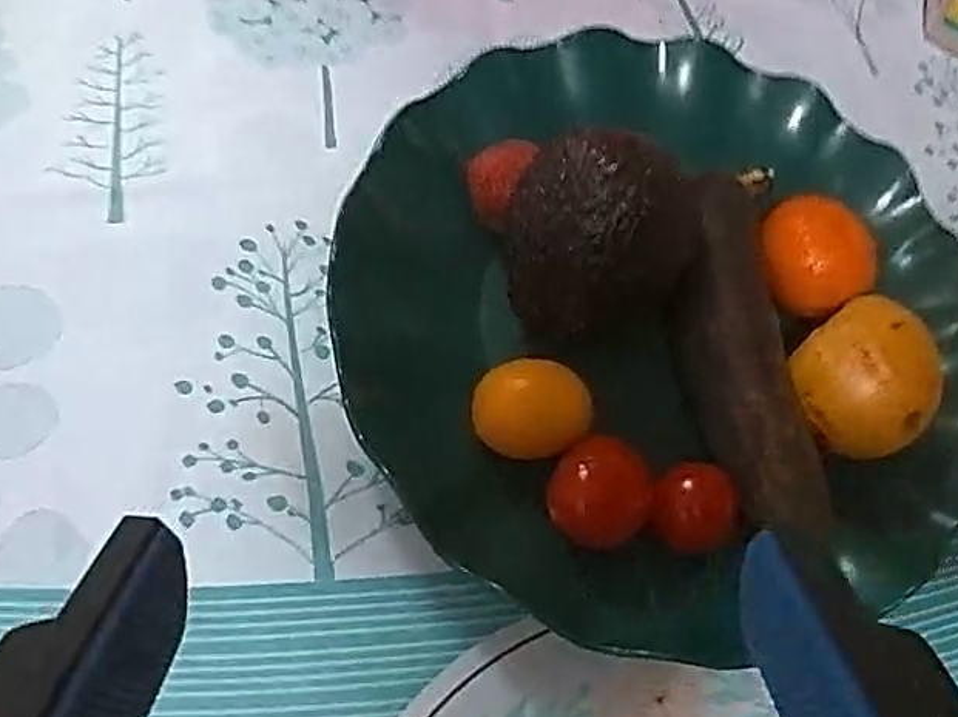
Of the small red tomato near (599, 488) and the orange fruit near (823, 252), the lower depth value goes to the small red tomato.
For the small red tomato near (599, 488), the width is 3.0cm.
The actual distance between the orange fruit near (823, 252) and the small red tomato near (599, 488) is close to 11.6cm.
